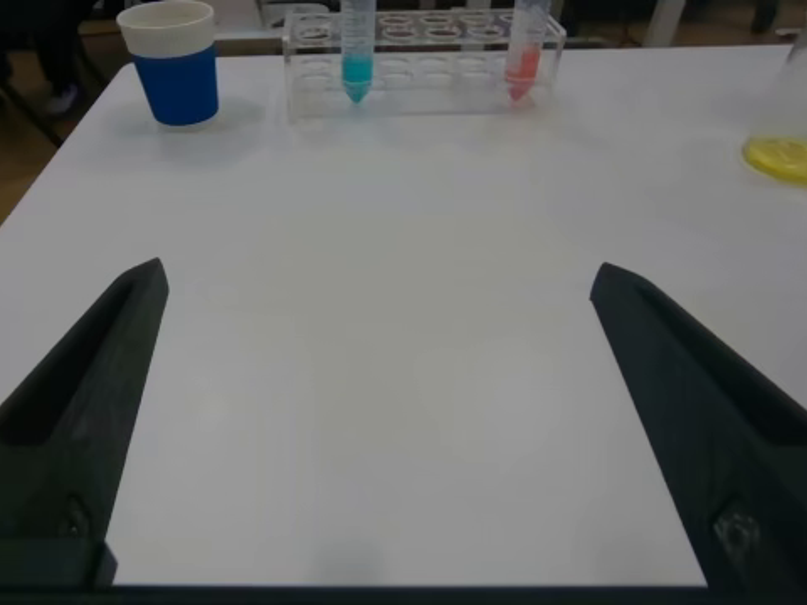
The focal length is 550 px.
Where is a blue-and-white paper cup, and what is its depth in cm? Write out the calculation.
Pixel: (187, 69)
Edges: (135, 65), (214, 61)
Size in the image = sqrt((214 - 135)^2 + (65 - 61)^2) = 79 px
Real size ≈ 6.4 cm
Depth = focal length * real size / size in the image = 550 * 6.4 / 79 = 44.6 cm
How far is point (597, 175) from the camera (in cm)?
42.0
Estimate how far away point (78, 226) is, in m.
0.384
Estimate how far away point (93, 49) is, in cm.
273.6
